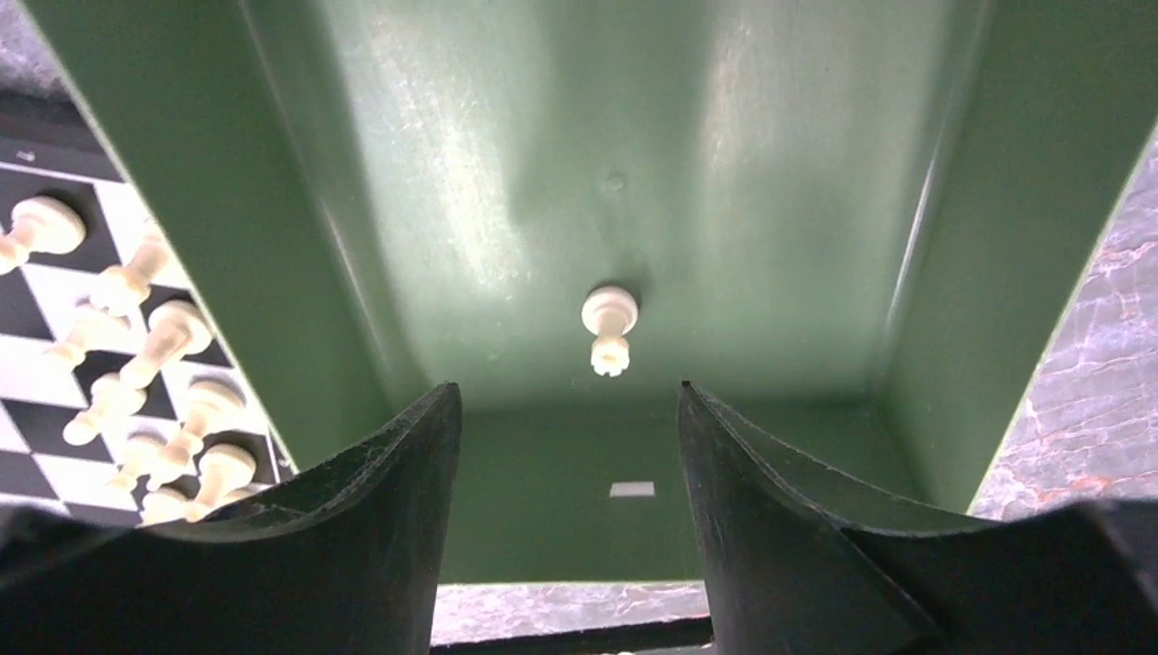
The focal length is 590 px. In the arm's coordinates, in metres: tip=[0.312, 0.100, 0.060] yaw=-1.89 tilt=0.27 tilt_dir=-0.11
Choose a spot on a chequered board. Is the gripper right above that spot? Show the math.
Chequered board: pixel (53, 474)
Going straight down, the gripper lands at: (577, 294)
Offset right in the picture ≈ -0.212 m
Offset up in the picture ≈ -0.084 m
Picture right, in the arm's axes = (cos(yaw), sin(yaw)) = (cos(-1.89), sin(-1.89)) = (-0.314, -0.949)
Picture up, in the arm's axes = (-sin(yaw), cos(yaw)) = (0.949, -0.314)
Move = offset right · picture right + offset up · picture up = -0.212 · (-0.314, -0.949) + (-0.084) · (0.949, -0.314) = (-0.013, 0.228) m
Goal = tip + move = (0.312, 0.100) + (-0.013, 0.228) = (0.299, 0.328) m
Distance to move = √((-0.013)² + 0.228²) = 0.228 m
Lined up (within 0.02 m)? 0.228 ≥ 0.02, so no
